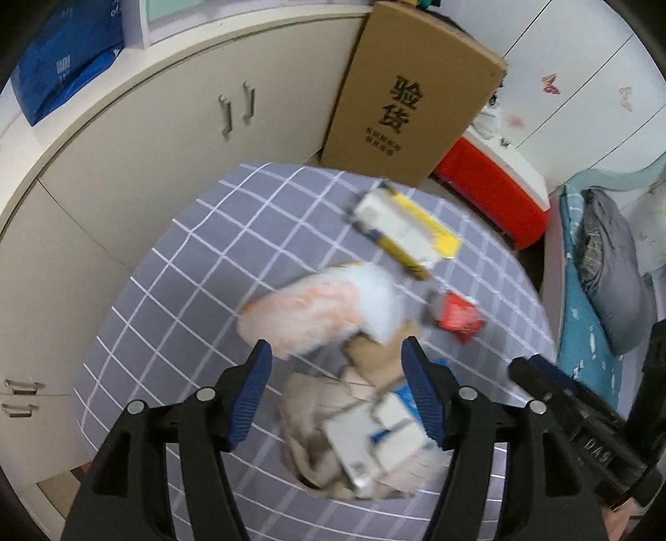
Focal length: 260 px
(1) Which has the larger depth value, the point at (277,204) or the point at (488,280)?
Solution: The point at (488,280)
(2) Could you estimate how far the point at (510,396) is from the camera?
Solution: 22.5 cm
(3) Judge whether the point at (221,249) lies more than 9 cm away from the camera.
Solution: Yep
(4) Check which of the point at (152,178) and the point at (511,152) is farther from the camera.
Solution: The point at (511,152)
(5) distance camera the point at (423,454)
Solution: 17.5 cm
